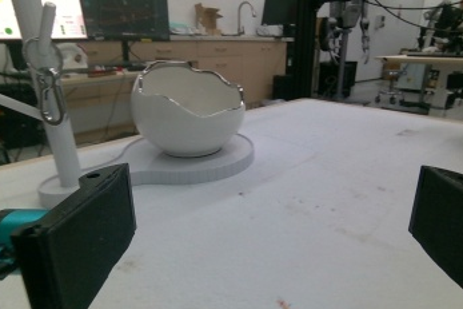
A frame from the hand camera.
Q: Width across the white egg-shaped bowl, please. Roughly is fine.
A: Approximately 0.12 m.
